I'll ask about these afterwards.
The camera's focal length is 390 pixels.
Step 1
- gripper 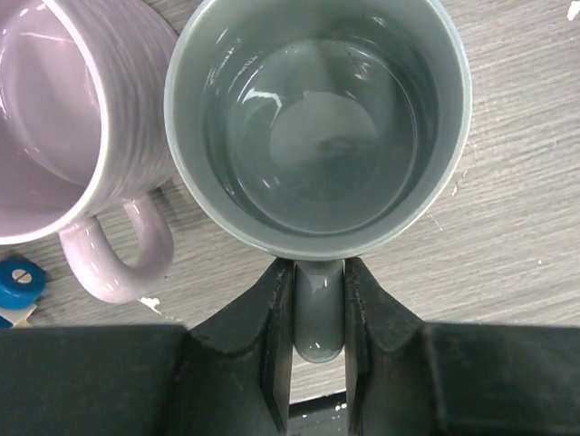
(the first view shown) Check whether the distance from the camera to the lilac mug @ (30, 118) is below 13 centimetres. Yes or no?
no

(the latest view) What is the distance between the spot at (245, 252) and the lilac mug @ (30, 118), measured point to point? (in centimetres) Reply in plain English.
Estimated: 13.0 centimetres.

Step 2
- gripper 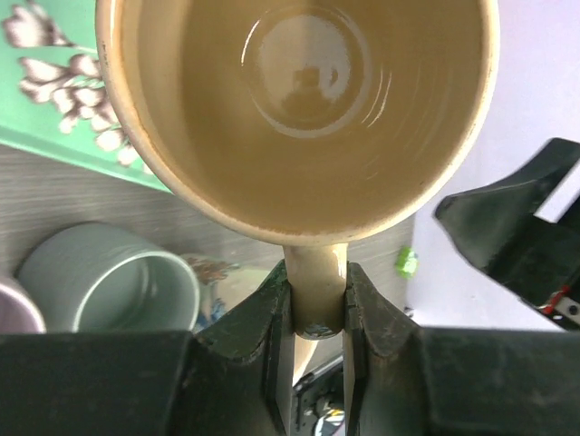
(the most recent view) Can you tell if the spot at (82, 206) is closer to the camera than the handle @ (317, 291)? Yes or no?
no

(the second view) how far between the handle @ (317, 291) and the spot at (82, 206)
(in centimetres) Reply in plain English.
Looks like 26.3 centimetres.

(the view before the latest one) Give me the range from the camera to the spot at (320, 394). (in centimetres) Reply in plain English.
The camera is 26.2 centimetres from the spot at (320, 394).

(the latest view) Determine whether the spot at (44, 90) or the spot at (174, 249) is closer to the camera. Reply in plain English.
The spot at (44, 90).

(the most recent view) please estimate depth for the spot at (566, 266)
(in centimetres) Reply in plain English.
Close to 20.5 centimetres.

